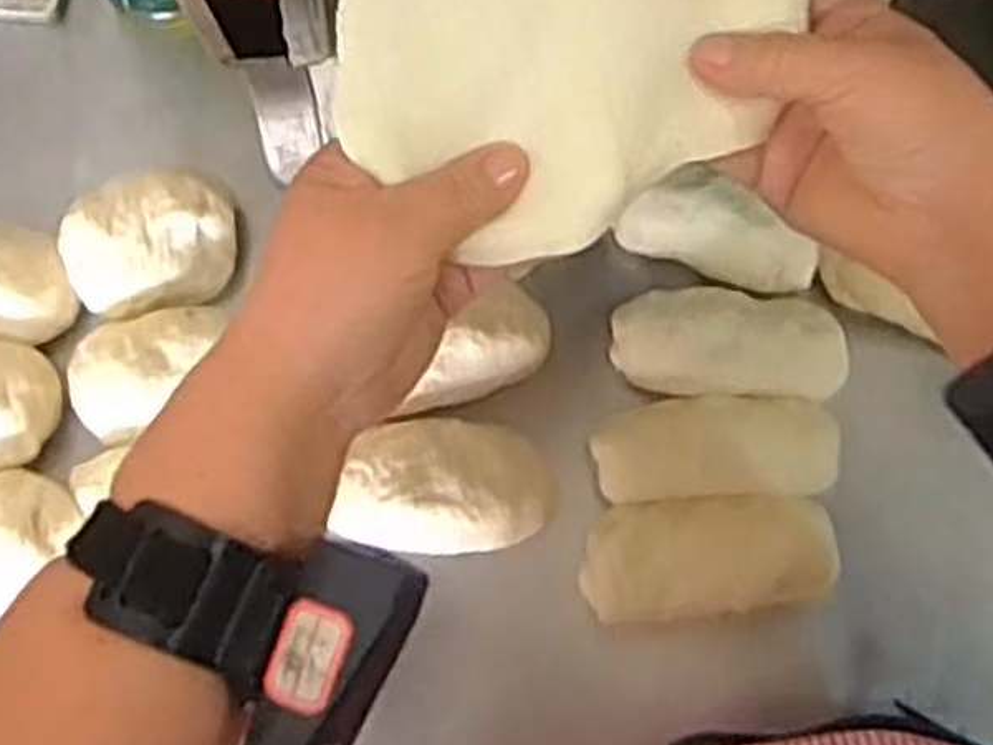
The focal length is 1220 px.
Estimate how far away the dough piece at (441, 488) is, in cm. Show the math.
Edge pixels: (337, 488), (553, 488)
Physical span ~ 9.6 cm
Span in the image = 553 - 337 = 216 px
Distance = focal length * physical span / span in the image = 1220 * 9.6 / 216 = 54.2 cm
